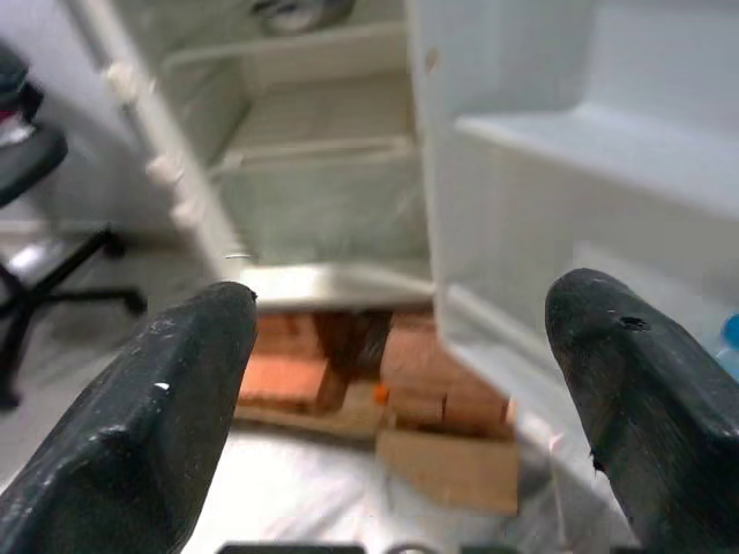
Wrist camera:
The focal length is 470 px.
(1) quick q: the spot at (613, 462) farther from cam than the spot at (129, 103)? Return a boolean.
Solution: False
(2) quick q: the spot at (313, 441) farther from cam than the spot at (605, 137)? Return a boolean.
Solution: True
(3) quick q: the spot at (378, 317) farther from cam than the spot at (537, 119)? Return a boolean.
Solution: True
(4) In this picture, how far from the camera is the spot at (251, 261)?
Solution: Around 83.3 centimeters
(5) Checking: how far is the spot at (378, 317) from the spot at (129, 103)?
Solution: Around 59.1 centimeters
